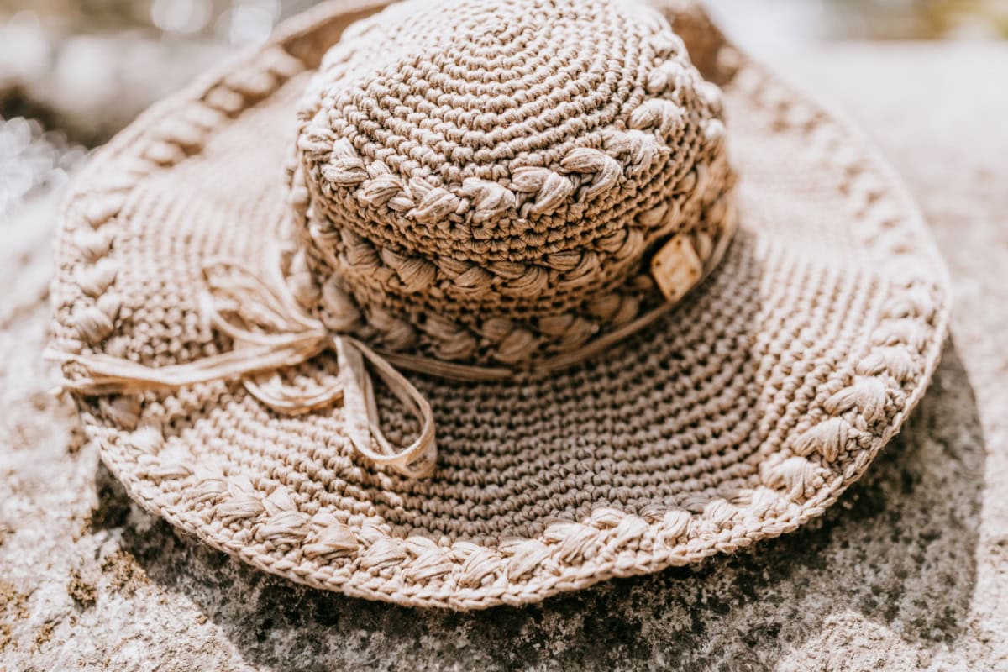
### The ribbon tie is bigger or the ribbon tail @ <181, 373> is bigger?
The ribbon tie

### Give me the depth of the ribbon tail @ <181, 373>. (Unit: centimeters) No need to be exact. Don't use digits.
Forty-seven centimetres

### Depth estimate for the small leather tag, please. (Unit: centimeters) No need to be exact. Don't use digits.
Forty-six centimetres

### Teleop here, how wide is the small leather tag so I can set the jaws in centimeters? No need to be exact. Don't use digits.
Two centimetres

